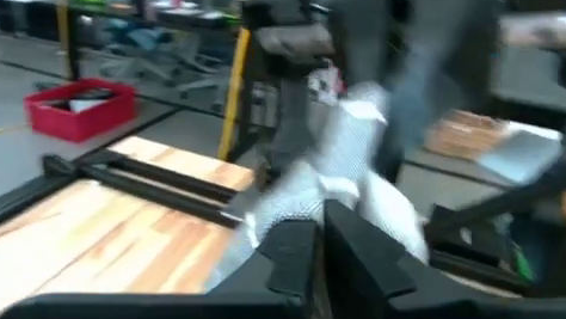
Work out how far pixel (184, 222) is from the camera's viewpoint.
61.1 centimetres
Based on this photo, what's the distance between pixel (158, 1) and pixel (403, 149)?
237.1 centimetres
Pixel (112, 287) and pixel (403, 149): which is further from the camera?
Pixel (112, 287)
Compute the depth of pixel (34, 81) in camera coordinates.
353.3 centimetres
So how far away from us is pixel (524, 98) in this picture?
73.7 centimetres
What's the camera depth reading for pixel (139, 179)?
67.8 centimetres
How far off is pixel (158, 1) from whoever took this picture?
220.1 centimetres
